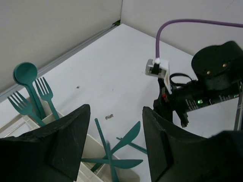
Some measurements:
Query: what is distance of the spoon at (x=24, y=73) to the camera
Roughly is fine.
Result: 29 cm
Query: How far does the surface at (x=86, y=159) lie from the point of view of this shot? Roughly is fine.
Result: 28 cm
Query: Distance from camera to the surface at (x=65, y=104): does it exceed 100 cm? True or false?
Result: False
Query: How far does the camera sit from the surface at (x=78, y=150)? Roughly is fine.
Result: 11 cm
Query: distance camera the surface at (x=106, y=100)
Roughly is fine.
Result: 54 cm
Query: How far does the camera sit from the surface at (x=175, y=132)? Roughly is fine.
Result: 8 cm
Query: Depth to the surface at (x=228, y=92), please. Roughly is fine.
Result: 26 cm
